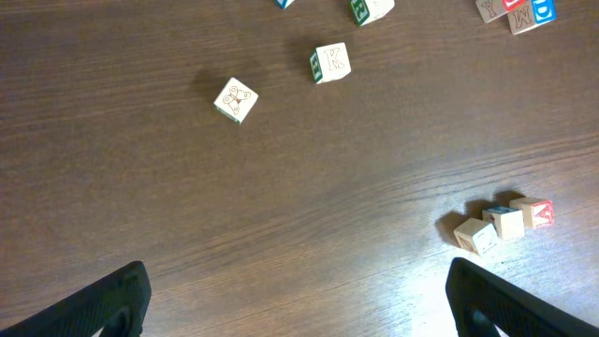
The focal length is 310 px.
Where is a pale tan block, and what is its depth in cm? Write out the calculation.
Pixel: (474, 233)
Opposite edges: (462, 247), (490, 224)
Apparent size = sqrt((490 - 462)**2 + (247 - 224)**2) = 36 px
Actual size ~ 4.2 cm
Distance = focal length * actual size / apparent size = 310 * 4.2 / 36 = 36.2 cm
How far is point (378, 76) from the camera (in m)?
0.343
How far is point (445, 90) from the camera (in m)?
0.362
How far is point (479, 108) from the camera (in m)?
0.373
